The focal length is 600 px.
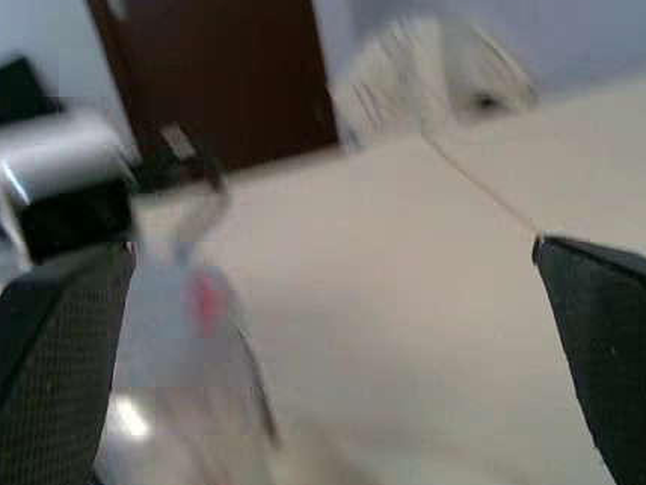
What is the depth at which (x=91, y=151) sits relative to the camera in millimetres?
202

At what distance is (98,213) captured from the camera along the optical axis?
0.207 m

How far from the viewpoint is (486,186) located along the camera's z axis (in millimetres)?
639

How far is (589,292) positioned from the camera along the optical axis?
0.087m

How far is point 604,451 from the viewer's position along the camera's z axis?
8.4 centimetres

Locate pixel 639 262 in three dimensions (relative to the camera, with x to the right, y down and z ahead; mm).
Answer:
(42, 3, 82)

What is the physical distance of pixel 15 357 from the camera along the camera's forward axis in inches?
2.44

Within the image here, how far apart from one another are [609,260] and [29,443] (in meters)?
0.076

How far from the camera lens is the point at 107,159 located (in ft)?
0.666

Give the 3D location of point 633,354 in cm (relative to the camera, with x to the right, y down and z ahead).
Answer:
(3.9, 1.4, 7.7)

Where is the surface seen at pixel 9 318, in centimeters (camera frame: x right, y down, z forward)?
(-3.6, 0.9, 6.8)

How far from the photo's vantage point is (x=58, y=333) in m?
0.070

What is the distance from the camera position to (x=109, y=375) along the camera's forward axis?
0.090 meters
